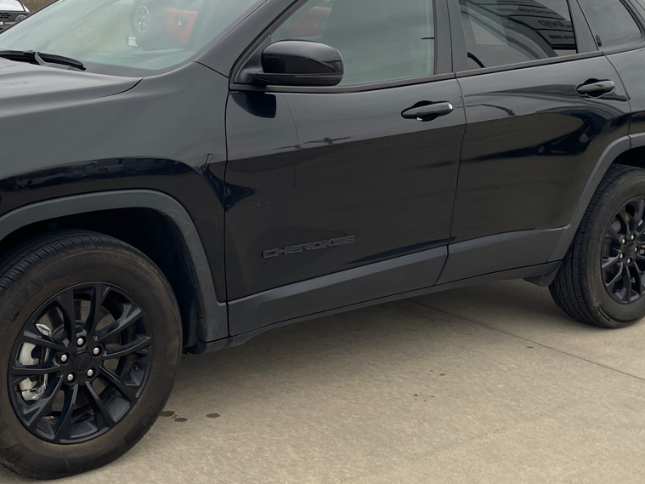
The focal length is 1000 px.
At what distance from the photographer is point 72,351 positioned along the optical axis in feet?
10.0

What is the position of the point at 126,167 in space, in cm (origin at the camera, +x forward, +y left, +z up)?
(306, 61, 23)

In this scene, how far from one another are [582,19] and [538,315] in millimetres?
1479

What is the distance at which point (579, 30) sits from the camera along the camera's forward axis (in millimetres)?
4688

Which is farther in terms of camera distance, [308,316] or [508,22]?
[508,22]

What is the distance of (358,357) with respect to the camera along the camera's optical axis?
4456 millimetres

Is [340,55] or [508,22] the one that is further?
[508,22]

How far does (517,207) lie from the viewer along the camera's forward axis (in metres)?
4.35

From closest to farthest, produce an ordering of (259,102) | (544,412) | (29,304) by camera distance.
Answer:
(29,304)
(259,102)
(544,412)

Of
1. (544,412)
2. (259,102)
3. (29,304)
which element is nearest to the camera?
(29,304)

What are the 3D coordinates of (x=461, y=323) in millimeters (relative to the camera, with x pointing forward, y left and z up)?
(5032, -661, -389)

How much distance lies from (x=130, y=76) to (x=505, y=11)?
1.81m

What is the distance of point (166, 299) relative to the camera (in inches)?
127

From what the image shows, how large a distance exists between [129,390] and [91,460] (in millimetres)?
249

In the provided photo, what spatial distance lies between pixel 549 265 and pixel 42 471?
253 cm

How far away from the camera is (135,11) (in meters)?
3.91

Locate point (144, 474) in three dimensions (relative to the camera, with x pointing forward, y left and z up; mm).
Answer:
(3268, 581, -752)

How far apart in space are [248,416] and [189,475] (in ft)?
1.70

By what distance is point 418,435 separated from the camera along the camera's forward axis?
374cm

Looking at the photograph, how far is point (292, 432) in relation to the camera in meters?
3.67

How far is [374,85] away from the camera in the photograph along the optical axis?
3785 mm

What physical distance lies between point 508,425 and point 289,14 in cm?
172
